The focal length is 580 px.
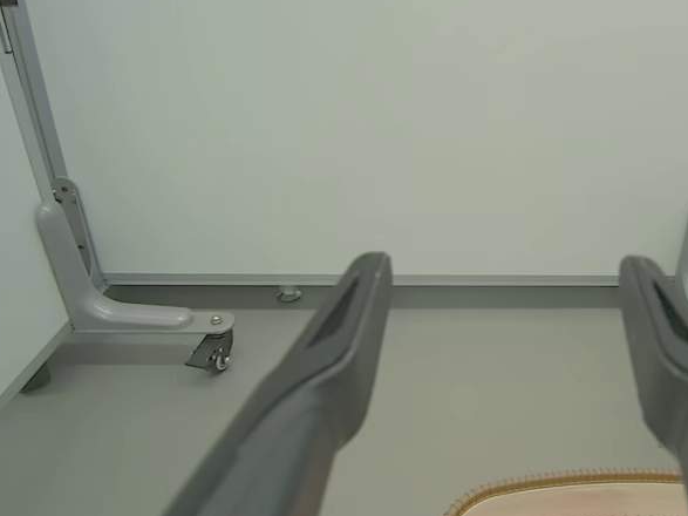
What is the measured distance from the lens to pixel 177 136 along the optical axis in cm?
87.1

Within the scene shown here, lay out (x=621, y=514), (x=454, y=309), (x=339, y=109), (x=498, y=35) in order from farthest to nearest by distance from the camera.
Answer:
(x=454, y=309), (x=339, y=109), (x=498, y=35), (x=621, y=514)

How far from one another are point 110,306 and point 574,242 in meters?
0.69

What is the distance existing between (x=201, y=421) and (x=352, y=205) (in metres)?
0.36

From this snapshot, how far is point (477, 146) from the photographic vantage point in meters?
0.82

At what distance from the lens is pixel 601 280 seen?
35.58 inches

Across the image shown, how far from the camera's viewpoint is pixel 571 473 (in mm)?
488

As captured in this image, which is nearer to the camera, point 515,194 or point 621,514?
point 621,514

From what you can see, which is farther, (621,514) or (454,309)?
(454,309)

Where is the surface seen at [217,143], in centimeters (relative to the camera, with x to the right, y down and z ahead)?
(-17.3, -16.2, 86.9)

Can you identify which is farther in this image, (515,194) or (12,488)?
(515,194)

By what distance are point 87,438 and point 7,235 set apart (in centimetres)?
26.7

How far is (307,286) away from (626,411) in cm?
57.6

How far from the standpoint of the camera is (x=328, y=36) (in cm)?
77.7

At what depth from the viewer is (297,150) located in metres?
0.86

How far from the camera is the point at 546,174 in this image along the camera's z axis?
2.724 feet

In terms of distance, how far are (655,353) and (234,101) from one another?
2.677 feet

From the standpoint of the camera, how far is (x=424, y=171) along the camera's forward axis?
0.85 metres

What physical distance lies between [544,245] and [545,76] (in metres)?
0.27

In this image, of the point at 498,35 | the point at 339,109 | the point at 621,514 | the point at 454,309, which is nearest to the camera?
the point at 621,514

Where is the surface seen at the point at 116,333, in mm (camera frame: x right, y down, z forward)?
(-306, 104, 889)

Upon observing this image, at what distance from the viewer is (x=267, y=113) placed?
83.9 centimetres

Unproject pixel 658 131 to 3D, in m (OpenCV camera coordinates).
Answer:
(0.465, -0.190, 0.777)
